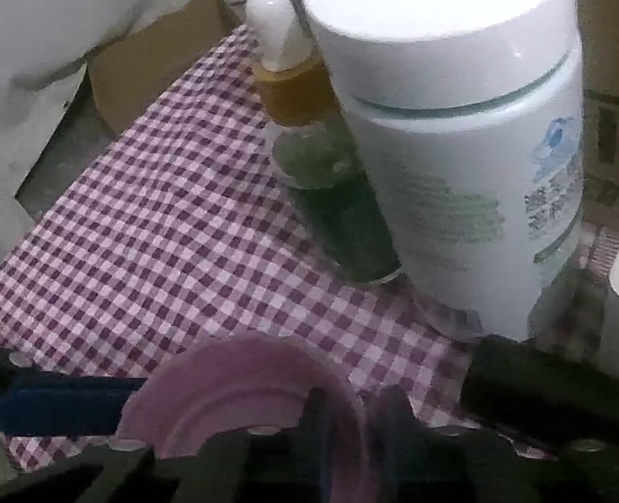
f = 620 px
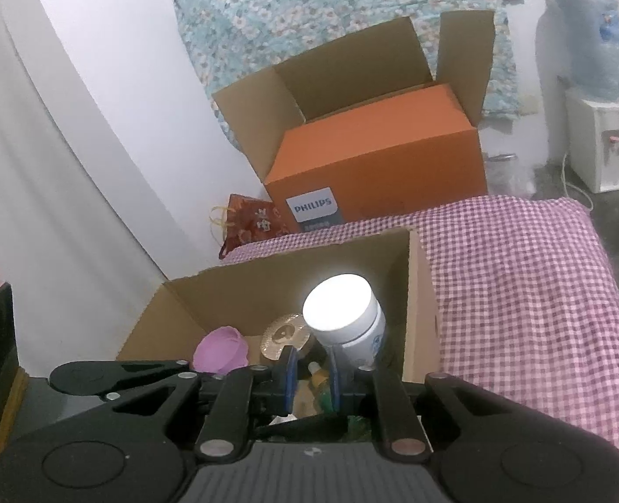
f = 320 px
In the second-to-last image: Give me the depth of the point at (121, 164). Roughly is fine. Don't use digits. Two hundred eighty-three millimetres
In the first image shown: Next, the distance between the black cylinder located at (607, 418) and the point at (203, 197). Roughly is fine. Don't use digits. One hundred seventy-four millimetres
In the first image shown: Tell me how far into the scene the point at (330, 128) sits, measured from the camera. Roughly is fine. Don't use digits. One hundred fifty-five millimetres
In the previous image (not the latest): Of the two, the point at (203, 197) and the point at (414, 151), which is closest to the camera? The point at (414, 151)
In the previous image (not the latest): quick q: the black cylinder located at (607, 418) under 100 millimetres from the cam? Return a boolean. False
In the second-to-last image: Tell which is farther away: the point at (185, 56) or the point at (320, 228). The point at (185, 56)
